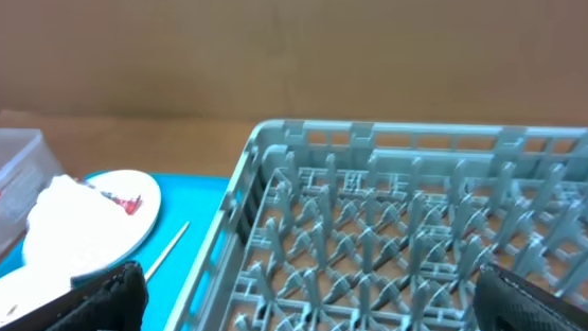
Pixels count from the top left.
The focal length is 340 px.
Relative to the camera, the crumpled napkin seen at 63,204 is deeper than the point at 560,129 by 9 cm.
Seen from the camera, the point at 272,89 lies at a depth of 63 cm.
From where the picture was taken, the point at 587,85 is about 50 cm away.
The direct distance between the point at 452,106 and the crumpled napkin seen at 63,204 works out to 61 cm.
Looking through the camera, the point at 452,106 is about 57 cm away.
